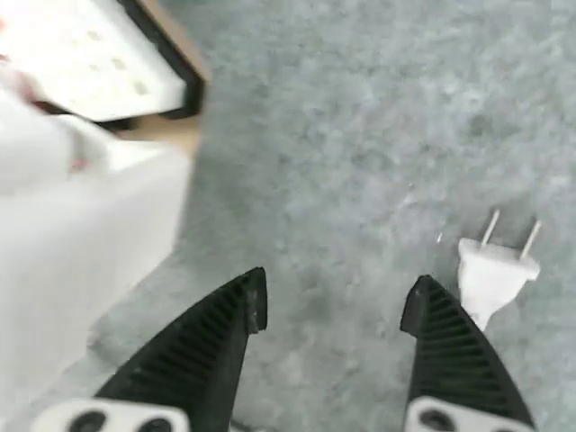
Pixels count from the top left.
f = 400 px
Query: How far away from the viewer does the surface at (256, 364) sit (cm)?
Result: About 19.3 centimeters.
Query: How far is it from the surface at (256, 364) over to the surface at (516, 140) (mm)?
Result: It's about 144 millimeters.
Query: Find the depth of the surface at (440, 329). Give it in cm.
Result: That's 10.2 centimeters.
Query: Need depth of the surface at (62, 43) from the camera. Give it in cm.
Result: About 13.3 centimeters.
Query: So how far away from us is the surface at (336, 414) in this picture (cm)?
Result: Its depth is about 19.3 centimeters.
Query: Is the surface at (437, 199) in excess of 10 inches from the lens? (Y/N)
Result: N
